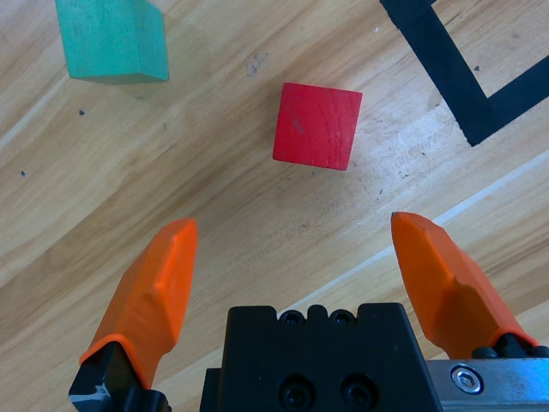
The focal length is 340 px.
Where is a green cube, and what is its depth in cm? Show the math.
Position in the image: (112, 39)
Endpoints: (63, 42), (165, 42)
Span in the image = 165 - 63 = 102 px
Physical span ≈ 5.5 cm
Distance = focal length · physical span / span in the image = 340 · 5.5 / 102 = 18.3 cm
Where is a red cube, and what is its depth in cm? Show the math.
Position in the image: (316, 126)
Endpoints: (277, 120), (355, 131)
Span in the image = √((355 - 277)² + (131 - 120)²) = 79 px
Physical span ≈ 4.0 cm
Distance = focal length · physical span / span in the image = 340 · 4.0 / 79 = 17.2 cm
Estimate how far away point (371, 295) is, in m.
0.236
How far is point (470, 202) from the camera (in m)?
0.212
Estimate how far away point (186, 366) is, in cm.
27.0
